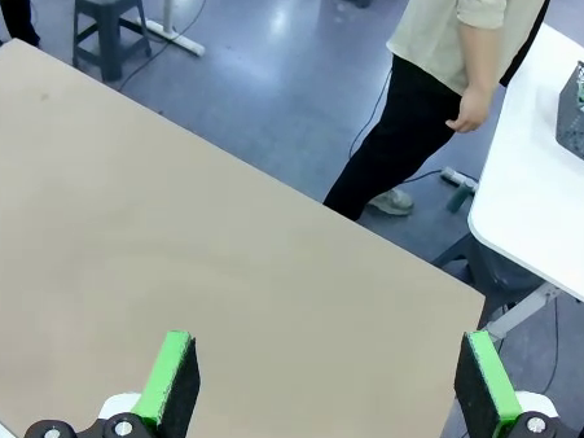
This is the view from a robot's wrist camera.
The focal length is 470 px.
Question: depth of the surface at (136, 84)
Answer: around 2186 mm

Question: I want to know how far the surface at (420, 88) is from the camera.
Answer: around 1158 mm

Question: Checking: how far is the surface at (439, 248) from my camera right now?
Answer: around 1944 mm

